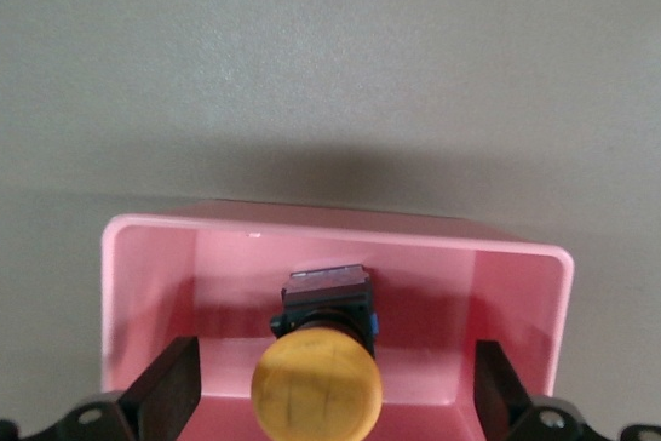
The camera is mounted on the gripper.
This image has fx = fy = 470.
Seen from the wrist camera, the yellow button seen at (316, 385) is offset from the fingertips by 0.5cm left.
